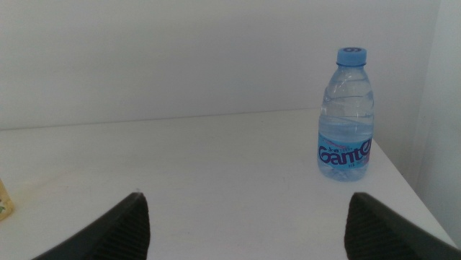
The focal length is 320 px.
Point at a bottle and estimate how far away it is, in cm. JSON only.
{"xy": [346, 114], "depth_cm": 37.7}
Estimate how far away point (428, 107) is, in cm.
58.2
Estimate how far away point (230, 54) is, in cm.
57.0
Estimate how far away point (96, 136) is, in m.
0.589
